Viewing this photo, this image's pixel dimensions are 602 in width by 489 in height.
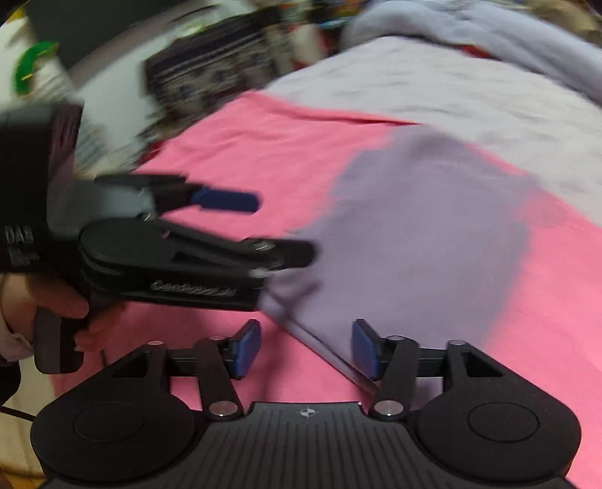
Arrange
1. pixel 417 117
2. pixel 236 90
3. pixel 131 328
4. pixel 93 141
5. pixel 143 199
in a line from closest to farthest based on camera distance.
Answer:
pixel 143 199, pixel 131 328, pixel 417 117, pixel 93 141, pixel 236 90

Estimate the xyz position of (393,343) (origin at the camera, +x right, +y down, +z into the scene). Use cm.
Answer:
(3.0, 3.0, 9.4)

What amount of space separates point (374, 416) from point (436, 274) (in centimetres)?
17.5

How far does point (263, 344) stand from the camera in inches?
8.26

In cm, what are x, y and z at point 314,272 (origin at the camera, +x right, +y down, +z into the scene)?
(0.5, 1.0, 23.0)

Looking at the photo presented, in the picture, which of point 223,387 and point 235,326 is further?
point 235,326

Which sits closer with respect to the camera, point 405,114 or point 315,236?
point 315,236

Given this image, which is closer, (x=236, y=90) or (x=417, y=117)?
(x=417, y=117)

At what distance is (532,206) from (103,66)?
1.62m

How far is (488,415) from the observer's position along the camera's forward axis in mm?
47

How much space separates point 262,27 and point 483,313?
1517mm

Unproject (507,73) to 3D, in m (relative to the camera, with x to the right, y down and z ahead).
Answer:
(0.466, -0.437, 0.422)

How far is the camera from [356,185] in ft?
0.89

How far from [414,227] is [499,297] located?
9.6 centimetres

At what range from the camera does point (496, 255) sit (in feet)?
0.66

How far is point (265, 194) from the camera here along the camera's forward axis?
310 mm

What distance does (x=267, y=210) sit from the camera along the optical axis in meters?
0.29

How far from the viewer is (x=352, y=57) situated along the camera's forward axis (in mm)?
544

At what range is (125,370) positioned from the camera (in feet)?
0.23

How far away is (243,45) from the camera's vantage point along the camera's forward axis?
1.05m

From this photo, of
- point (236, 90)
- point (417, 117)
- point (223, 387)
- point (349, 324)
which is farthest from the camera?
point (236, 90)

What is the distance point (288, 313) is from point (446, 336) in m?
0.12

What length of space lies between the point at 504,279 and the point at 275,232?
21.3 centimetres
